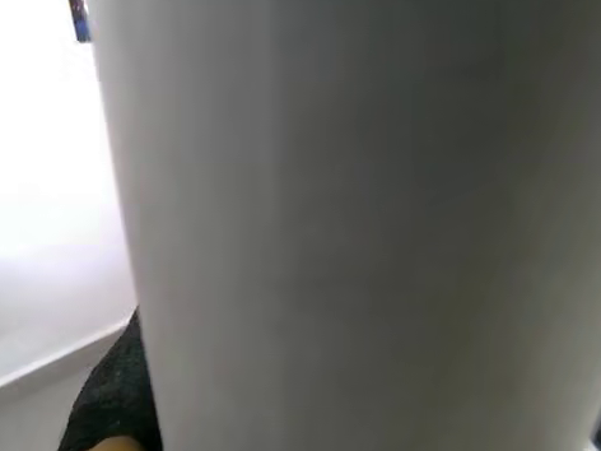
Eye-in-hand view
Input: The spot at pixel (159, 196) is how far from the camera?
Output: 55 millimeters.
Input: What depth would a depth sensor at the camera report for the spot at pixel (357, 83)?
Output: 45 millimeters.
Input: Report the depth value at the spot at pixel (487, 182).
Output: 47 millimeters.
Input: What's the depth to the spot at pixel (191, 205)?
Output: 53 millimeters.
